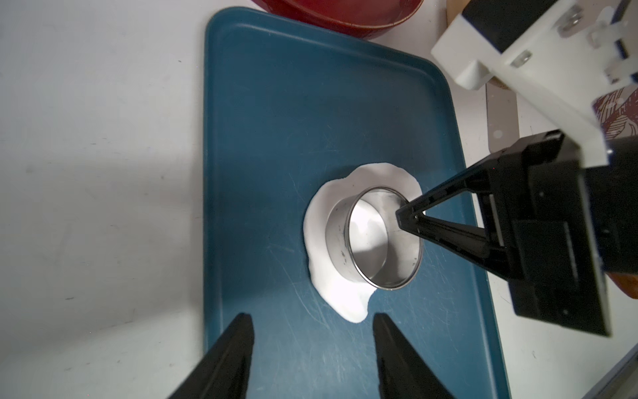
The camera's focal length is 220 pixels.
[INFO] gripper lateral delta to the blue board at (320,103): 0.2 inches to the right
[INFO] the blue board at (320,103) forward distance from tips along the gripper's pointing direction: 6.2 inches
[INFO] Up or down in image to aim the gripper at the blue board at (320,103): up
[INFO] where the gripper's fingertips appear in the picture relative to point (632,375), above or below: above
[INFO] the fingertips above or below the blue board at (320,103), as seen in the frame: below
